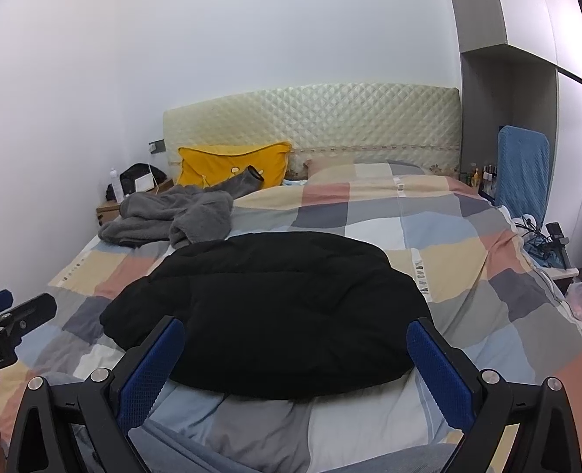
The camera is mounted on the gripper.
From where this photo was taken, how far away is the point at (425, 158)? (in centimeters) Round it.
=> The camera sees the point at (425, 158) at a depth of 127 centimeters.
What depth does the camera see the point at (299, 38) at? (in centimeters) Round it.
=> Seen from the camera, the point at (299, 38) lies at a depth of 117 centimeters.
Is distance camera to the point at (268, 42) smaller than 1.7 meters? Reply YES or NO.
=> YES
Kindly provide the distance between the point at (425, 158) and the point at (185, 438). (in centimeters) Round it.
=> From the point at (425, 158) to the point at (185, 438) it is 150 centimeters.
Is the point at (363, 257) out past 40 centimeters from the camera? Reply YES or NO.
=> YES
